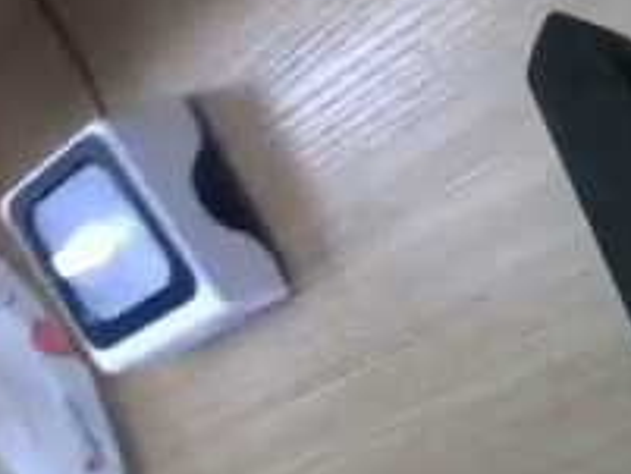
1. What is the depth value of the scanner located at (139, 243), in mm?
Approx. 497 mm.
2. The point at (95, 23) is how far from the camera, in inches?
Approx. 22.4 in.
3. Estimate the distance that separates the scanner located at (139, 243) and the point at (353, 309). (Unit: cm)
Approx. 10.5 cm.
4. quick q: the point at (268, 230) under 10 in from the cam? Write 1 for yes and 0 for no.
0
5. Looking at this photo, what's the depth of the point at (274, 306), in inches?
Approx. 21.3 in.
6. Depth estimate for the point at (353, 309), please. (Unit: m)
Approx. 0.518 m.
